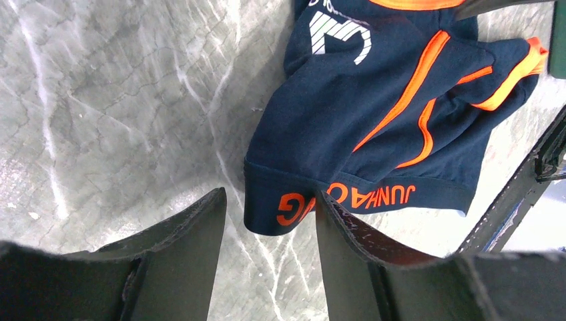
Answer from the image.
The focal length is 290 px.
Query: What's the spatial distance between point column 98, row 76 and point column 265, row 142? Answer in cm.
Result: 8.0 cm
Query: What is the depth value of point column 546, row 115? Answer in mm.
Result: 420 mm
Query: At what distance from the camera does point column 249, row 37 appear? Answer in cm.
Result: 15.5 cm
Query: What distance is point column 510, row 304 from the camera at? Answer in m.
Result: 0.030 m
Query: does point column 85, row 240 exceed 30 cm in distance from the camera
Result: no
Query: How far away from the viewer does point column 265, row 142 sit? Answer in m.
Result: 0.146 m
